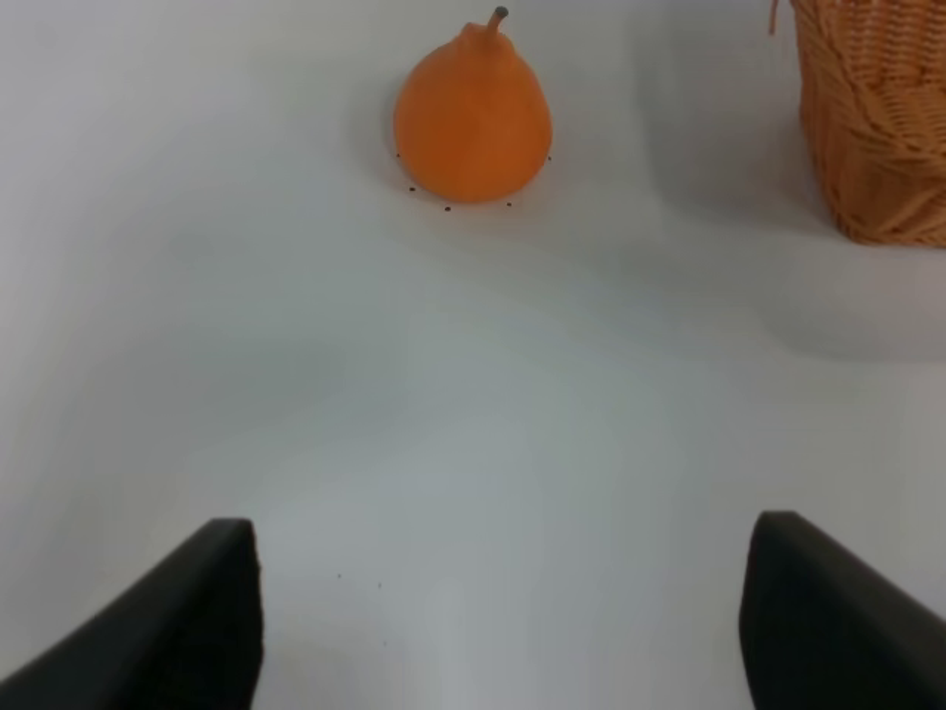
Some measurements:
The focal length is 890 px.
Which way — left or right — should the gripper slide to line up with the wicker basket at pixel column 872, row 133? Return JSON.

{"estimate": "right"}

Where the wicker basket at pixel column 872, row 133 currently is, that's where the orange at pixel column 473, row 124 should go; what's the move in the camera's left/right, up/down and forward/back directions? Report lengths in cm. A rough figure will do. Count right and up and forward as positive. Return JSON.

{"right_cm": 16, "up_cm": -2, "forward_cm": -8}

